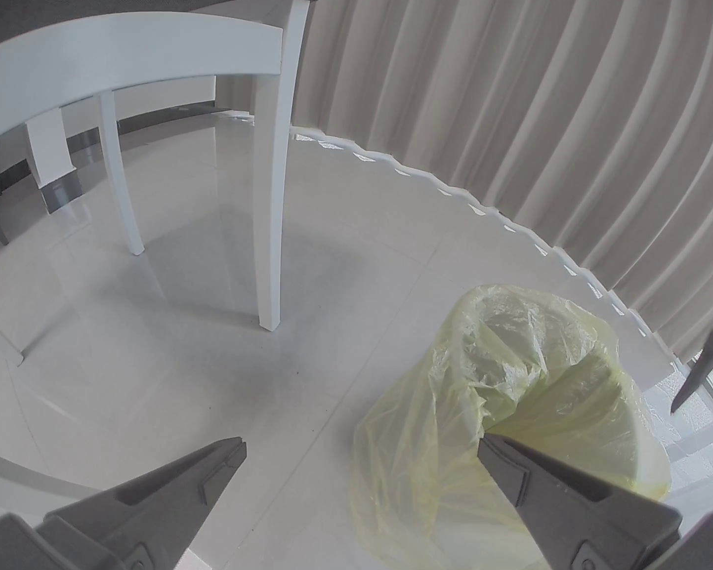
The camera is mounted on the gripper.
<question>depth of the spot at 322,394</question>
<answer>I'd estimate 35.8 cm.</answer>
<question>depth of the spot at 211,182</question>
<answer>I'd estimate 72.8 cm.</answer>
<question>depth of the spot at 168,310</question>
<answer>I'd estimate 38.3 cm.</answer>
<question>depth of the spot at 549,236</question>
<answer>I'd estimate 103.0 cm.</answer>
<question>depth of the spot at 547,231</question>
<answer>I'd estimate 103.5 cm.</answer>
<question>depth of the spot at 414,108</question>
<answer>I'd estimate 103.6 cm.</answer>
